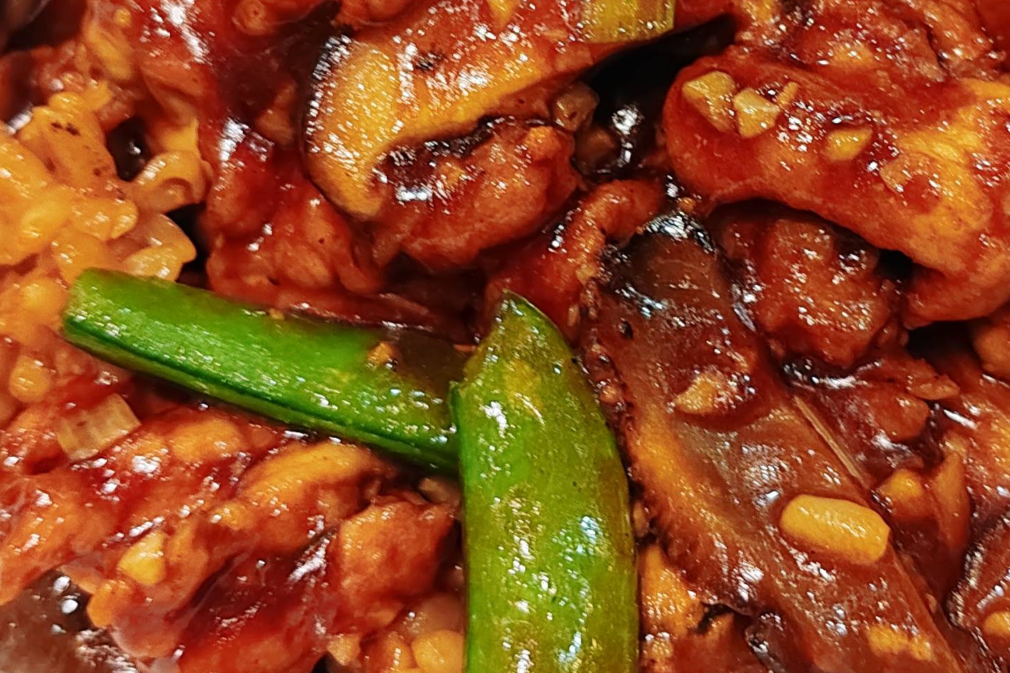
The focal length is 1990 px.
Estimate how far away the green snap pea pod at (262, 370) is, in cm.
16.6
